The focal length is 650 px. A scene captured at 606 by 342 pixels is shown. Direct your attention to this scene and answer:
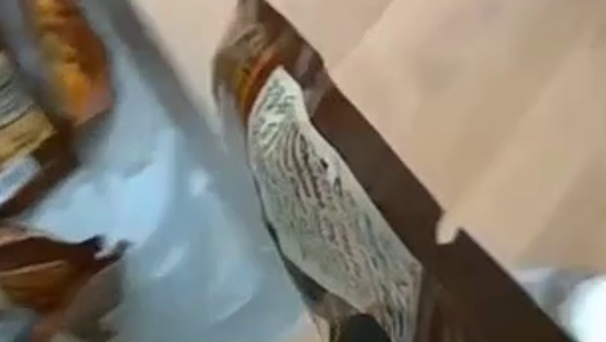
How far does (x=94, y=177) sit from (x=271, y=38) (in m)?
0.186

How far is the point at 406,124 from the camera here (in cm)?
33.5

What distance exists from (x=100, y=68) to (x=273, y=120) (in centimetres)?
15.6

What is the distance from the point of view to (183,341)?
0.289m

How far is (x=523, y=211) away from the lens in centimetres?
34.4

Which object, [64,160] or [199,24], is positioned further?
[199,24]

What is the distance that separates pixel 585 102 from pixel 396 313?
1.051 ft

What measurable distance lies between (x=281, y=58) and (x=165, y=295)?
0.638 feet

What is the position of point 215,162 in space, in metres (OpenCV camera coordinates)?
(-0.041, -0.004, 0.306)

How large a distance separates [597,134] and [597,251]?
66 mm

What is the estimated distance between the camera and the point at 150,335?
28.6 centimetres

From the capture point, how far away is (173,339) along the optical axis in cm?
28.8

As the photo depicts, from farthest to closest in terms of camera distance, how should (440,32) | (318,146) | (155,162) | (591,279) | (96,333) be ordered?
(440,32)
(155,162)
(96,333)
(591,279)
(318,146)

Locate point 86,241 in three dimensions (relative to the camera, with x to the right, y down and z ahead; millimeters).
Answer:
(-94, 31, 280)

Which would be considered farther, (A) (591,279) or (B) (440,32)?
(B) (440,32)

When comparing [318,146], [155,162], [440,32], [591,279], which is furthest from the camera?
[440,32]

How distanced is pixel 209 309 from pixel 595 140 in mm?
234

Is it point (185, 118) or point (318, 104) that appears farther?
point (185, 118)

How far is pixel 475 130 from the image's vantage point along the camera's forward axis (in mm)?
344

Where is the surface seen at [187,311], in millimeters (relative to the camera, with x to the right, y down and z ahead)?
(-53, 64, 291)

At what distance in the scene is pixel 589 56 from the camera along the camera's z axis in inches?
14.59

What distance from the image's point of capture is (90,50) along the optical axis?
0.798ft

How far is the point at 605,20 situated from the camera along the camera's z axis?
37.7 centimetres
